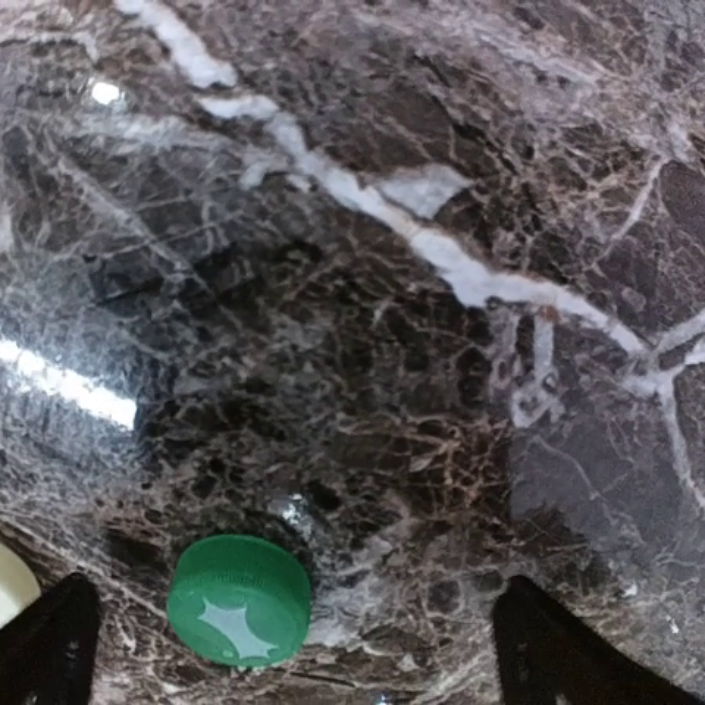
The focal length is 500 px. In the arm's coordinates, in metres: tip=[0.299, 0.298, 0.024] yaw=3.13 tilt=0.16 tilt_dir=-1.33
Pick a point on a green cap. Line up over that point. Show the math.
Green cap: pixel (241, 591)
Going straight down, the gripper lands at: (299, 609)
Error right in the image: about -0.010 m
Error up in the image: about 0.008 m
Image right, in the arm's axes = (cos(yaw), sin(yaw)) = (cos(3.13), sin(3.13)) = (-1.000, 0.012)
Image up, in the arm's axes = (-sin(yaw), cos(yaw)) = (-0.012, -1.000)
Move = error right * image right + error up * image up = -0.010 * (-1.000, 0.012) + 0.008 * (-0.012, -1.000) = (0.010, -0.008) m
New position = tip + move = (0.299, 0.298) + (0.010, -0.008) = (0.309, 0.290) m
Distance to move = sqrt(0.010^2 + (-0.008)^2) = 0.013 m
Lined up before moving (within 0.02 m)? 0.013 < 0.02, so yes
